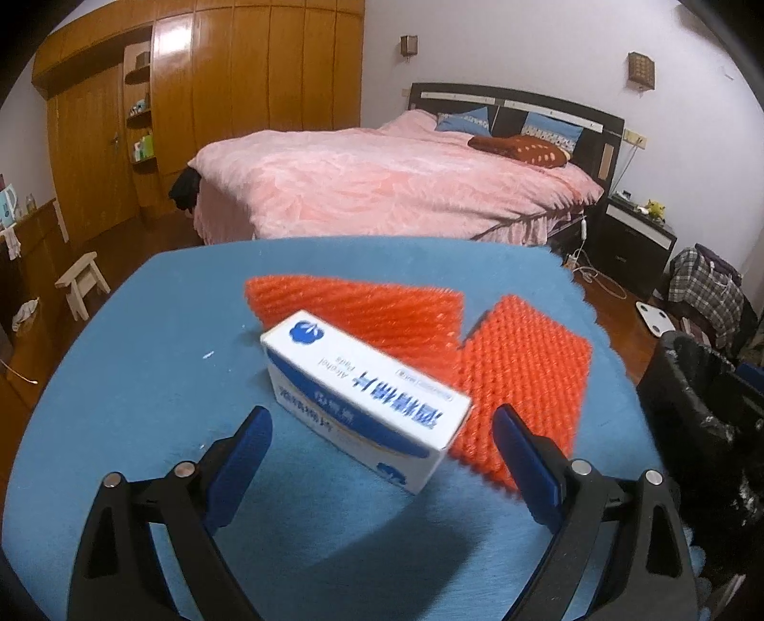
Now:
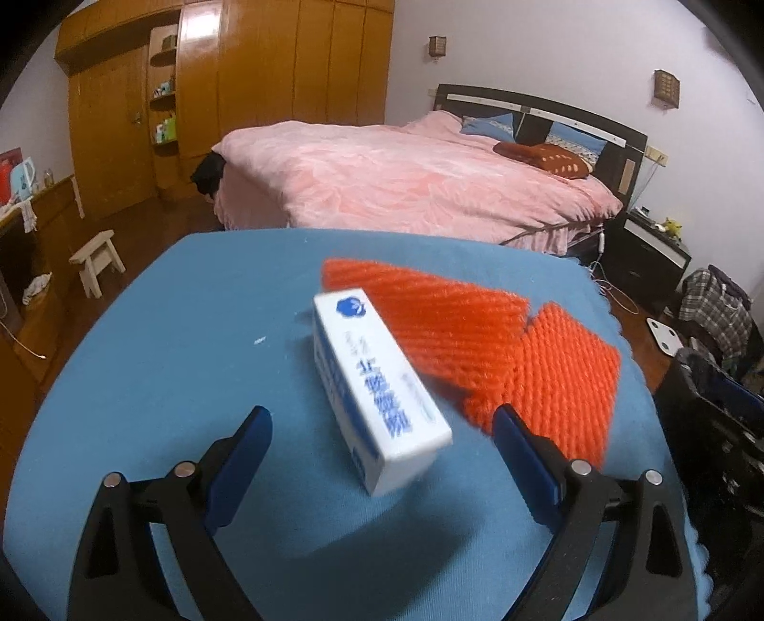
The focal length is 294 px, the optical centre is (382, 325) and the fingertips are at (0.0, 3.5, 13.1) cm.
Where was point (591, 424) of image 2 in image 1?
[553, 426]
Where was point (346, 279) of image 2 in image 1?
[267, 297]
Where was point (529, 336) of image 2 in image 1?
[481, 332]
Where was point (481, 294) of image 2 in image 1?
[407, 296]
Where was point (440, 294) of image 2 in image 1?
[363, 300]
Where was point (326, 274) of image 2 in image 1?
[249, 295]
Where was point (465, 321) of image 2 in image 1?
[394, 325]
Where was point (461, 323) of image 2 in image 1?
[390, 327]
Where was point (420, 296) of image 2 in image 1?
[343, 305]
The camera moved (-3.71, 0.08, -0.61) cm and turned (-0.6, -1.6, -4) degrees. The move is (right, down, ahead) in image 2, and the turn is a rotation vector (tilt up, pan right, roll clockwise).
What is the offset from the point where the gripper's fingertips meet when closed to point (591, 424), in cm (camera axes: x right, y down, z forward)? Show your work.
Same point in image 1: (553, 426)
Lens distortion: too large to triangulate
Depth ≈ 14.8 cm
Right of the camera ≈ 13.8 cm
Down from the camera ≈ 6.5 cm
From the fingertips = (right, down, depth) - fingertips = (13.8, 6.5, 14.8) - (0.0, 3.5, 13.1) = (13.8, 3.0, 1.7) cm
Between the fingers? no
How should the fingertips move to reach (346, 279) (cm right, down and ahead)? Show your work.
Same point in image 1: (267, 297)
Lens distortion: too large to triangulate
Depth ≈ 17.9 cm
Right of the camera = (x - centre x) * depth / focal length = (346 - 382) * 17.9 / 294 = -2.2 cm
Down from the camera = (y - centre y) * depth / focal length = (279 - 325) * 17.9 / 294 = -2.8 cm
From the fingertips = (right, down, depth) - fingertips = (-2.2, -2.8, 17.9) - (0.0, 3.5, 13.1) = (-2.2, -6.3, 4.8) cm
Between the fingers? no
